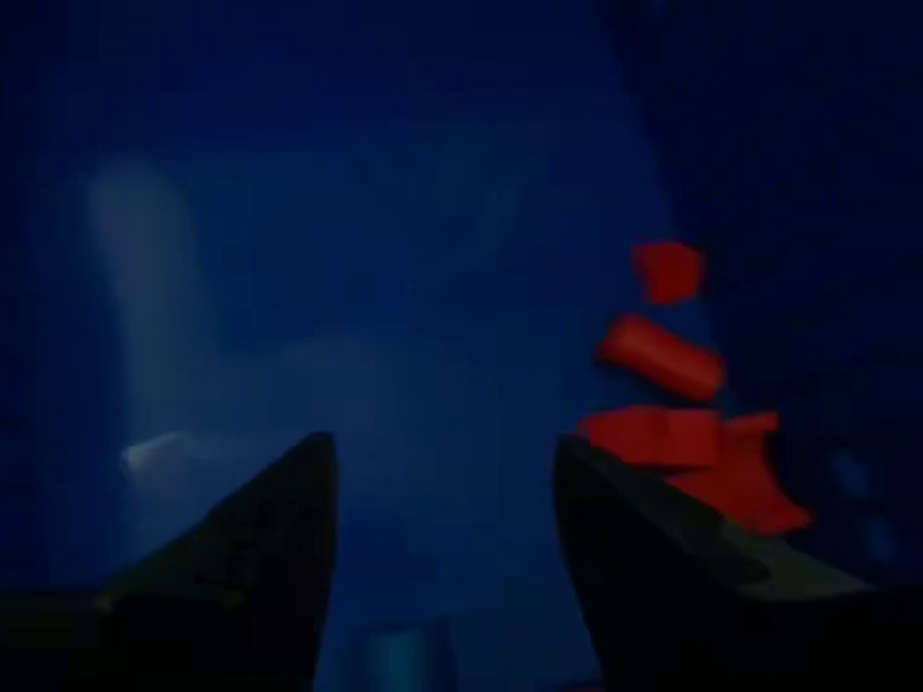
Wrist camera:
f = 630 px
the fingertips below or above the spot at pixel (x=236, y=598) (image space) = above
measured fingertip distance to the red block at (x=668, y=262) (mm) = 325
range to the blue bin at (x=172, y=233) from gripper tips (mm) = 299
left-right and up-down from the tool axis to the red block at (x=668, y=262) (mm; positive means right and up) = (165, -28)
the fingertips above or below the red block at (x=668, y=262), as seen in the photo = below
